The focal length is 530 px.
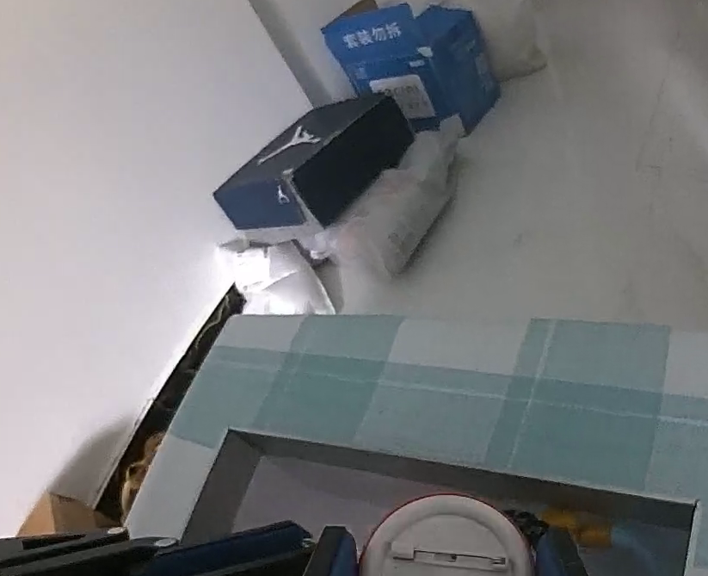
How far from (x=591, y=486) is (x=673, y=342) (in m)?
0.115

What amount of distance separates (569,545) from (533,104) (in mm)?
1360

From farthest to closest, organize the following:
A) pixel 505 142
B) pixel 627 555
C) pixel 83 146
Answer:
1. pixel 505 142
2. pixel 83 146
3. pixel 627 555

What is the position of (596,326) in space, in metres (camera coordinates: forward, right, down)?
(0.231, 0.113, 0.015)

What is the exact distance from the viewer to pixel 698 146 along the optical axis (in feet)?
2.987

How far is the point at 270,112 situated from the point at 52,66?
20.81 inches

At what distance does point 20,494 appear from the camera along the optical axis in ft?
2.625

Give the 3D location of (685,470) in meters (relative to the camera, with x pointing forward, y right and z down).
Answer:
(0.166, 0.127, 0.066)

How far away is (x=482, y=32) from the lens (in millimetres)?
1284

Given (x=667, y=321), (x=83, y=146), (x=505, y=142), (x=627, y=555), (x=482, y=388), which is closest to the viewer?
(x=627, y=555)

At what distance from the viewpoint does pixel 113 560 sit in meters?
0.136

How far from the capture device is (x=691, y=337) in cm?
20.2

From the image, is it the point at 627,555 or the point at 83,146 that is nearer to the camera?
the point at 627,555

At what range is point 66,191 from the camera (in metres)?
0.871

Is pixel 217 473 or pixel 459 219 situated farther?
pixel 459 219

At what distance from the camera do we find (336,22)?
120.5 centimetres

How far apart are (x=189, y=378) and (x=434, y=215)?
1.921 feet

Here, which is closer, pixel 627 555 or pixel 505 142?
pixel 627 555

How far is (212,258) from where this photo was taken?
3.659 ft

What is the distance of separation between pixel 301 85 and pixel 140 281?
62.2 cm

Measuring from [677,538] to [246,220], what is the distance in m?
1.037

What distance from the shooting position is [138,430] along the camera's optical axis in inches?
39.16

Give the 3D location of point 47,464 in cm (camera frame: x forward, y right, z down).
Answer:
(85.0, -59.8, 29.0)
